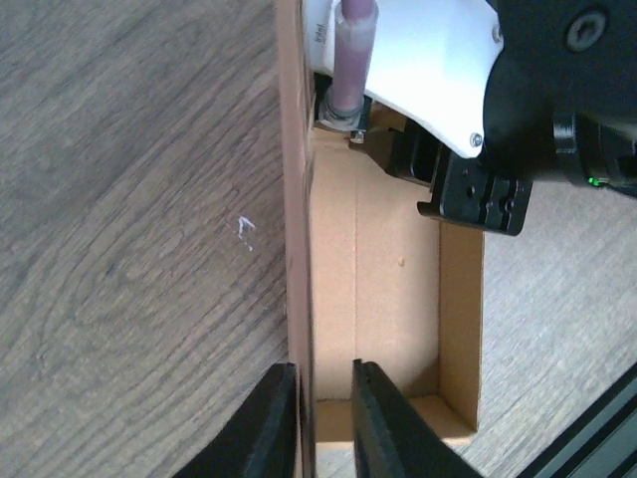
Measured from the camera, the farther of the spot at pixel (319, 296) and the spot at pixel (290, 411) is the spot at pixel (319, 296).
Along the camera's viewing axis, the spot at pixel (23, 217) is 24.9 centimetres out.
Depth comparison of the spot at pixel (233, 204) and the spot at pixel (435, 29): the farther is the spot at pixel (233, 204).
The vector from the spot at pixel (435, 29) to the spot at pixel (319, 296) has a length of 16.9 centimetres.
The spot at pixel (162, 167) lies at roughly 25.3 centimetres from the camera.
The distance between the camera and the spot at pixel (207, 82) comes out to 25.2 centimetres.
